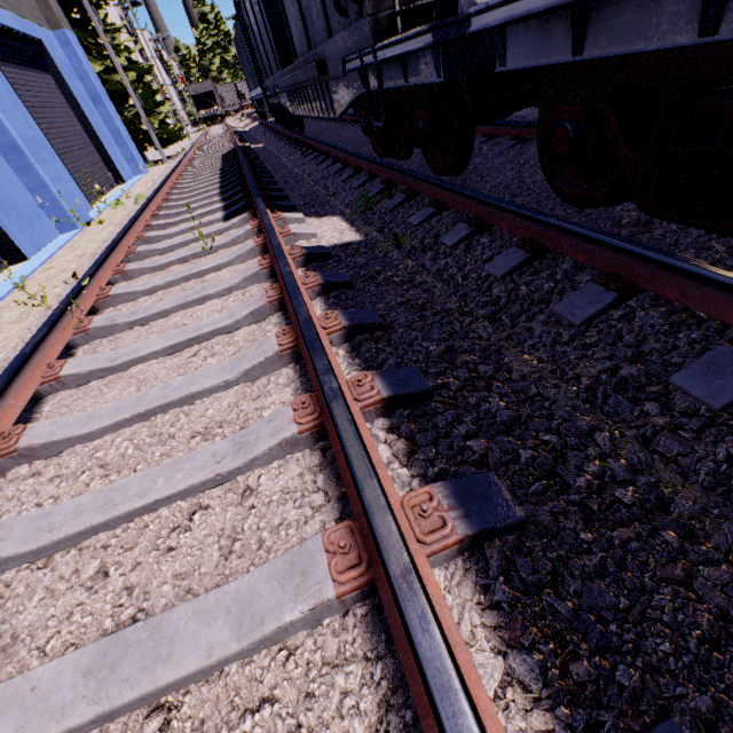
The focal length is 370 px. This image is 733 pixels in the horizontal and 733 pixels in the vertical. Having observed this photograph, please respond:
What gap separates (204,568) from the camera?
1483 millimetres

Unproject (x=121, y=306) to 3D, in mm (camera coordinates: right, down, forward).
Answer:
(-2667, -656, 3998)

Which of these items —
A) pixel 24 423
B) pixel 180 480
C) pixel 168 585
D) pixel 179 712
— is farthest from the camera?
pixel 24 423

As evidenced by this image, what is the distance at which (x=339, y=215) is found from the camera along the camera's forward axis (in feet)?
16.4

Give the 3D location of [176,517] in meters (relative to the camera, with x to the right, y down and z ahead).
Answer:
(-0.89, 0.71, 1.72)

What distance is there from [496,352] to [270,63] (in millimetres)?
11321

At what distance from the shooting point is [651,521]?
1323 mm

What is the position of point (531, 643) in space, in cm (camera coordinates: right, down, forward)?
(48, 80, 106)

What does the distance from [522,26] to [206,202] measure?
21.0ft

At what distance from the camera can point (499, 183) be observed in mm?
4184

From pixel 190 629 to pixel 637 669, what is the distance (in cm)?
136

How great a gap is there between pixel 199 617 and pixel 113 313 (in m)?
3.28

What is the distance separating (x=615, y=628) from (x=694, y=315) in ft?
5.41

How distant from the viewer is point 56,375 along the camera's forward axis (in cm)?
276

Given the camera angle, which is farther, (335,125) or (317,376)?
(335,125)

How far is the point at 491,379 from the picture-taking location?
2.03m

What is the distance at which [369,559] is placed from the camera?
121 centimetres

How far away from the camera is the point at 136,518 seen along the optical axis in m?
1.75

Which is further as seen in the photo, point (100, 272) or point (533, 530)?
point (100, 272)

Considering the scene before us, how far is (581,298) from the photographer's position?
2215mm

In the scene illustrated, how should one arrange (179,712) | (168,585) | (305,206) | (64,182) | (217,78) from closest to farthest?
(179,712) → (168,585) → (305,206) → (64,182) → (217,78)

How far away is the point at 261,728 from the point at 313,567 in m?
0.43

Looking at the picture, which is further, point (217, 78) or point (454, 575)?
point (217, 78)
